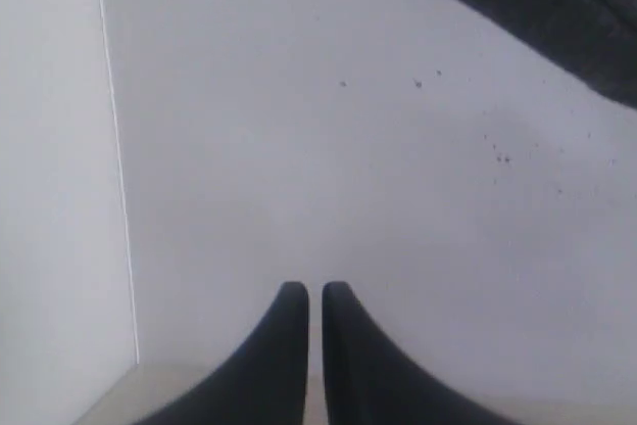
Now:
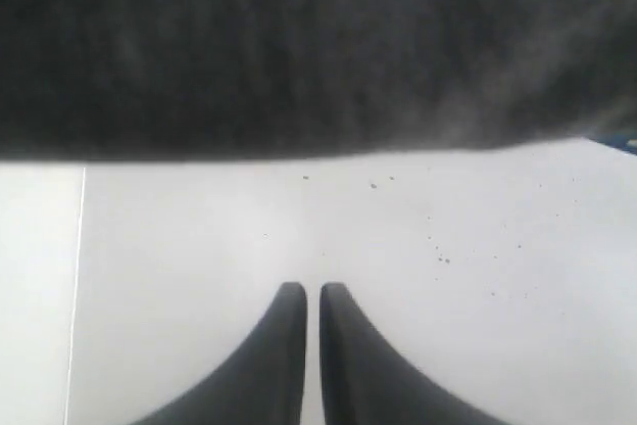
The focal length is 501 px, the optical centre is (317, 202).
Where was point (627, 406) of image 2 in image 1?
out of view
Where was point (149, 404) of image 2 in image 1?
[210, 329]
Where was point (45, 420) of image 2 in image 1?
[114, 350]
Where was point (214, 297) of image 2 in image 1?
[260, 224]
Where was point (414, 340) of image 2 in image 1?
[473, 253]
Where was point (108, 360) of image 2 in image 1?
[166, 290]
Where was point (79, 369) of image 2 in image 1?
[139, 301]
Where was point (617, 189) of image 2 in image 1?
out of view
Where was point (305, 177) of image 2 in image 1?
[343, 88]
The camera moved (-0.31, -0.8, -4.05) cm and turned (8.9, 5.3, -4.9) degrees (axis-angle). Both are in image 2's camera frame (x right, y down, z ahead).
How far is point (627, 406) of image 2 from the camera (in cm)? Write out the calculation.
Same point in image 1: out of view, so can't triangulate
Estimated depth ≈ 64.3 cm
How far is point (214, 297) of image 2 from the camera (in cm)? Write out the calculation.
Same point in image 1: (260, 224)
Lens distortion: small
Corrected for the turn = (260, 224) rotated by (-8.9, -5.3, 4.9) degrees = (206, 297)
Disparity in x = 206 - 214 = -8 px, too small to triangulate
Estimated depth ≈ 68.2 cm
